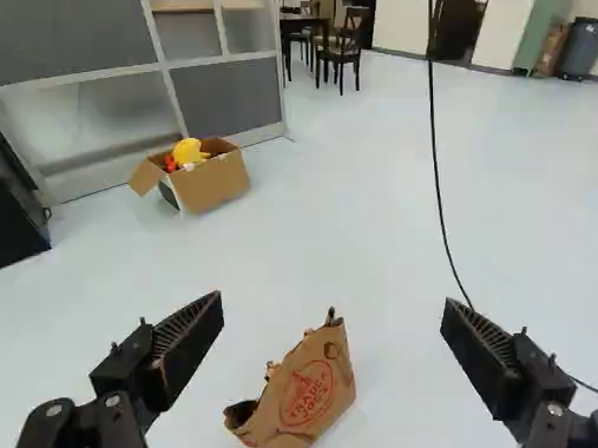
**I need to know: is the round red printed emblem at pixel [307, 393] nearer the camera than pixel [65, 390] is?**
Yes.

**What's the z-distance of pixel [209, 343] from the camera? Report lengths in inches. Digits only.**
6.7

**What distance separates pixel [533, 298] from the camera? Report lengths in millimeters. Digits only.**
1183

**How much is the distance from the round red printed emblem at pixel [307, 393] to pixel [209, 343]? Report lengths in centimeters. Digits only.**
73.5

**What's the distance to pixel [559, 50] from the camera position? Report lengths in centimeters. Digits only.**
453.7

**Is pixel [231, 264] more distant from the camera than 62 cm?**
Yes.

